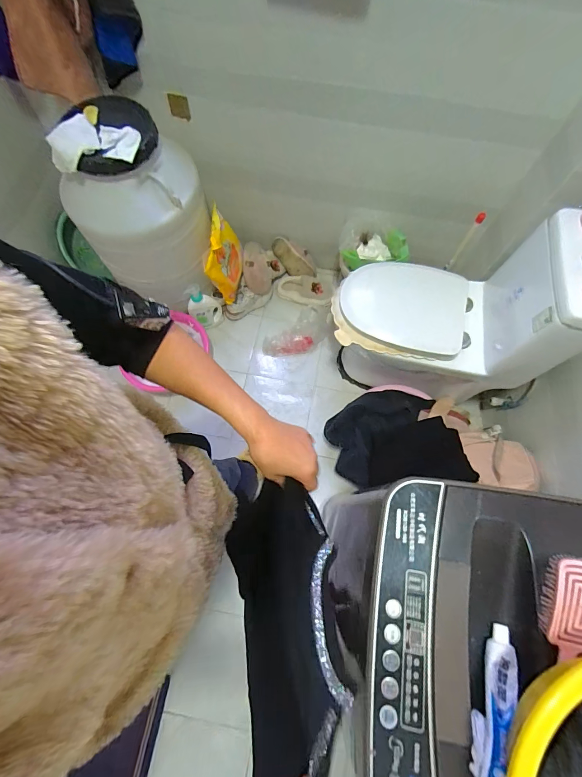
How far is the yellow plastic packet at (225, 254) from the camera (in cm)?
140.6
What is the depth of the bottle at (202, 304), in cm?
145.2
